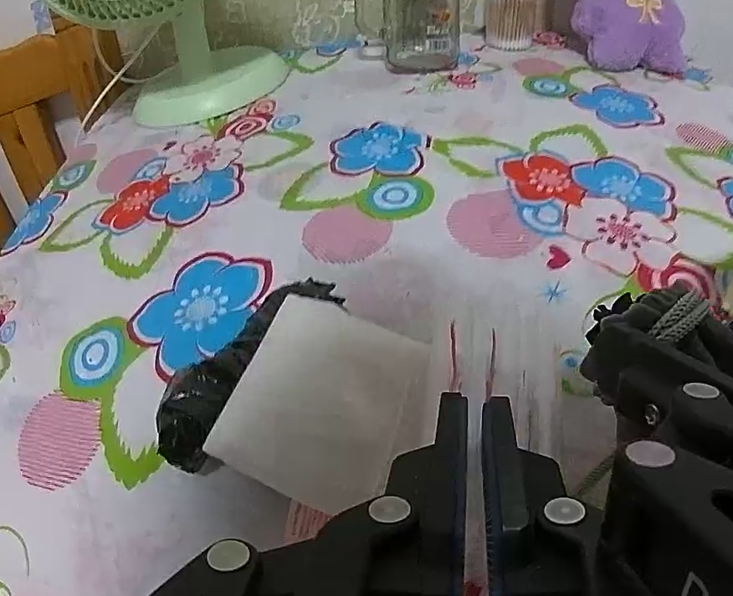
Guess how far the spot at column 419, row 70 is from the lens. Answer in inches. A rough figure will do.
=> Roughly 19 inches
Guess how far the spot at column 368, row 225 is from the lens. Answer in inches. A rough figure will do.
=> Roughly 12 inches
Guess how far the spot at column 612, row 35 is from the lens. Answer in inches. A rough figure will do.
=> Roughly 17 inches
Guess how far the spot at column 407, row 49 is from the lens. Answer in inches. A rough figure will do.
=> Roughly 18 inches
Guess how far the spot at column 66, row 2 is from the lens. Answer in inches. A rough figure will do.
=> Roughly 13 inches
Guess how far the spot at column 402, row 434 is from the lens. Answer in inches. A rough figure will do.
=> Roughly 7 inches
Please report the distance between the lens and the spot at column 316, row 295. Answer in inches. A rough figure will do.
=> Roughly 9 inches
